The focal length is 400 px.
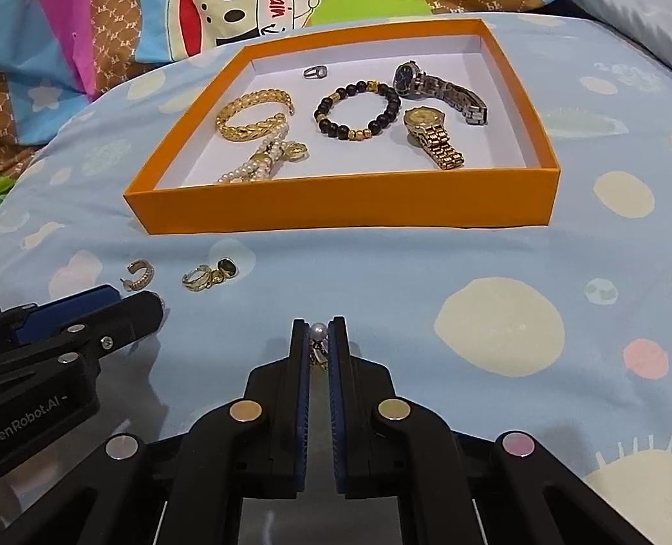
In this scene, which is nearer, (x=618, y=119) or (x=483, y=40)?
(x=618, y=119)

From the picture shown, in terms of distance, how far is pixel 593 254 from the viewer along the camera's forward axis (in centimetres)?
14.3

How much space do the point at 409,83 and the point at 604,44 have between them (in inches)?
8.92

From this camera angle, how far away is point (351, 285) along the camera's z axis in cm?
16.1

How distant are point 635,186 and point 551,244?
71 millimetres

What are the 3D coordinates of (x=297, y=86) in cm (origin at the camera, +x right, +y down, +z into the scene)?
(-3.0, -14.6, 29.0)

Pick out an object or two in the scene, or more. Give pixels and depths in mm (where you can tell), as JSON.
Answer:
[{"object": "pearl earring", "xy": [317, 332]}, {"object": "orange box", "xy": [343, 204], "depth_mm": 166}]

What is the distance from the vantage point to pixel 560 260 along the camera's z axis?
5.73 inches

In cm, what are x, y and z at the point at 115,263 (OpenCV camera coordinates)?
(-12.5, -0.3, 20.2)

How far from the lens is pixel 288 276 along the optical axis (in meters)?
0.171

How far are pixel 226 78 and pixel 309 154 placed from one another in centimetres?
12.3

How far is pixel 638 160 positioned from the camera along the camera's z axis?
169 mm

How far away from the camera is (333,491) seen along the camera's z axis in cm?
11.2

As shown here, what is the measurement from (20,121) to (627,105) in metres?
0.772

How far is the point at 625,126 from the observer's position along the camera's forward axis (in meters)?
0.188

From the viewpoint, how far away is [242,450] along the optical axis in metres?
0.073

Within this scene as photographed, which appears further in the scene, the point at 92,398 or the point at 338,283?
the point at 338,283

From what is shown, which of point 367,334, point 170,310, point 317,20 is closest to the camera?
point 367,334
